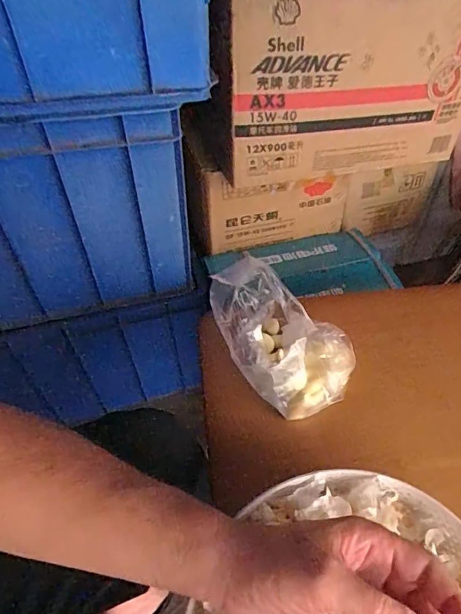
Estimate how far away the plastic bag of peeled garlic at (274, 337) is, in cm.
48.0
